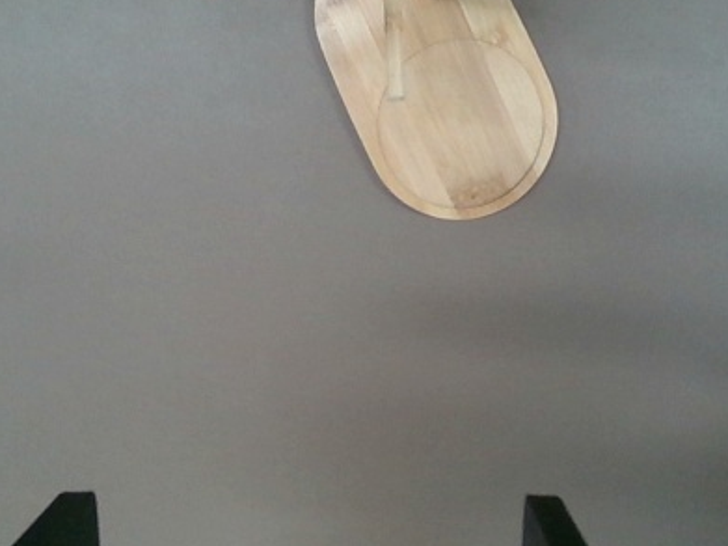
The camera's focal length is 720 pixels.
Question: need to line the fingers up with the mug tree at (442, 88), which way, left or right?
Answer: Right, that's it.

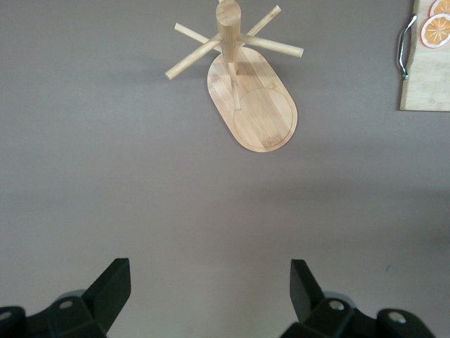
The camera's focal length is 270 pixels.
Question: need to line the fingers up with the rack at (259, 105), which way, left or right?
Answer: Right, that's it.

